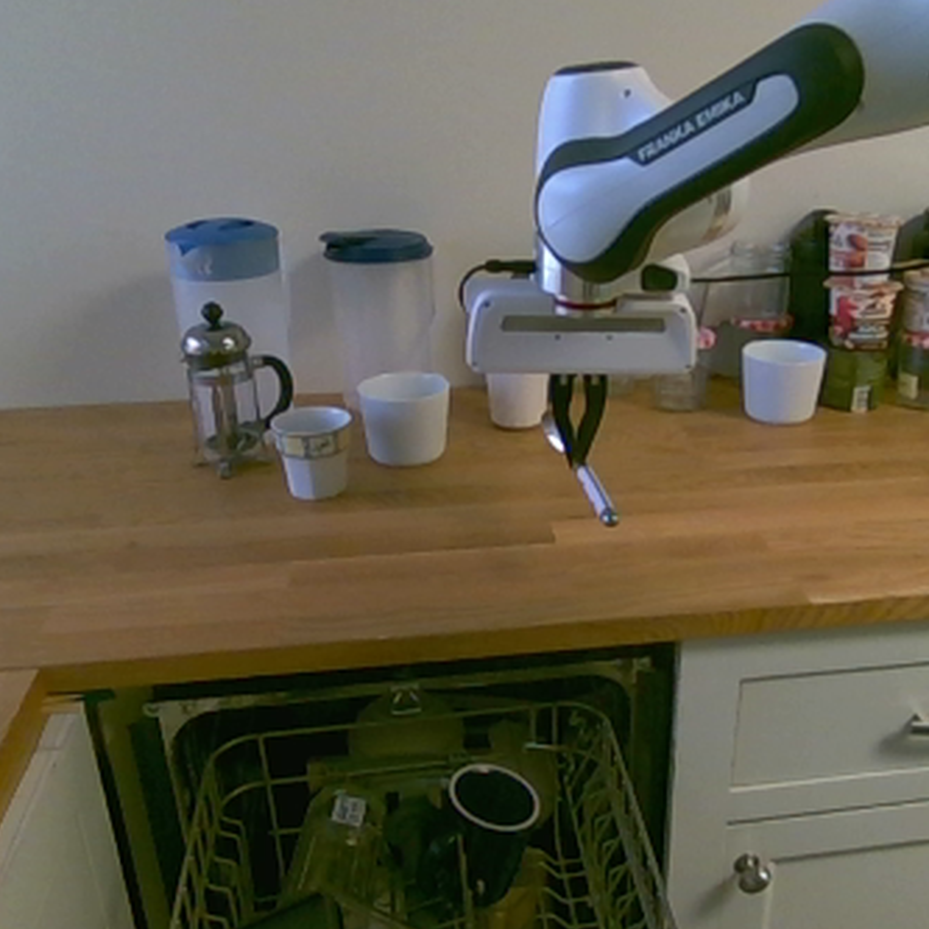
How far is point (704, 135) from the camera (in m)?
0.714
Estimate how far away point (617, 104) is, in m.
0.854
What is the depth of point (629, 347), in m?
0.982
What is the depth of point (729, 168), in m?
0.713
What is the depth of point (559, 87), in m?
0.865
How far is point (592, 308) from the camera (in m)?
0.949
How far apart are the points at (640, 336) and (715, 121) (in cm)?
28.7
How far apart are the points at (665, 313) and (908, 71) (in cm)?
33.6
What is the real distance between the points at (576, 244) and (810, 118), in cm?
18.4
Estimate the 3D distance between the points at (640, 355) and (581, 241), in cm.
21.6
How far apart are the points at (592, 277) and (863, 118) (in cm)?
21.5
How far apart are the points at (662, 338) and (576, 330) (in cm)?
7.6
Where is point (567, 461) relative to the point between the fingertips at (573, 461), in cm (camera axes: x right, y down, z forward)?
-0.6, 0.1, -1.2
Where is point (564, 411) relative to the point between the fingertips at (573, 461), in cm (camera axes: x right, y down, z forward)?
-0.9, -4.4, -3.9
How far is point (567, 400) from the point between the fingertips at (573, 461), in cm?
7.0
